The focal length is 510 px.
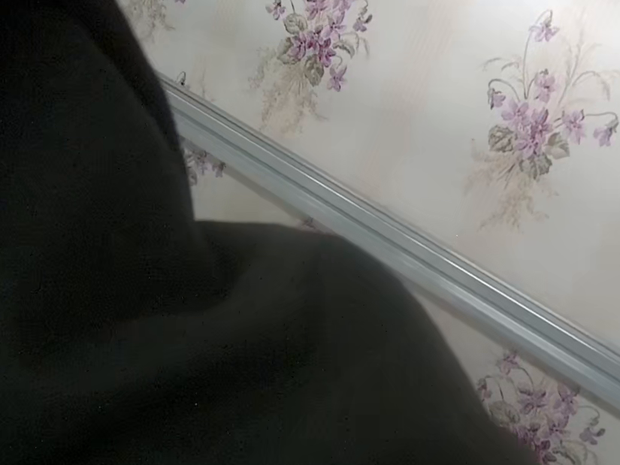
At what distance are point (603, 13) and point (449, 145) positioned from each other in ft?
0.538

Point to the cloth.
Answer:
(19, 366)

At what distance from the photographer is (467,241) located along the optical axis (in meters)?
0.435

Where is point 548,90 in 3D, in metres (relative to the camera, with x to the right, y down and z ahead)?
(0.198, -0.111, 0.382)

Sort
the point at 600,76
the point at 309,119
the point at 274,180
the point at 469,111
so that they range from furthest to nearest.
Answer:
1. the point at 309,119
2. the point at 274,180
3. the point at 469,111
4. the point at 600,76

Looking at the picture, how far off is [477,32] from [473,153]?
10.0 centimetres

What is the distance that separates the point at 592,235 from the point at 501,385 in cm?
15.0

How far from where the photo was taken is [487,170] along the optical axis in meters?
0.419

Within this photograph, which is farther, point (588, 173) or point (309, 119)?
point (309, 119)

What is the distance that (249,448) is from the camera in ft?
0.263

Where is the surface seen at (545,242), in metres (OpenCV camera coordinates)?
(0.199, 0.009, 0.397)

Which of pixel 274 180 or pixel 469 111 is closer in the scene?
pixel 469 111

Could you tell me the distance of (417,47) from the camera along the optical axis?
44.3 centimetres

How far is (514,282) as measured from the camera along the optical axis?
41.6cm

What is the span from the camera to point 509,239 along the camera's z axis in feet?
1.358

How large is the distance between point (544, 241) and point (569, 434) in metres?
0.156

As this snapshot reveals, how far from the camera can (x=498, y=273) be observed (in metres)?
0.423

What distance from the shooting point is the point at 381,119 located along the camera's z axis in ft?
1.545
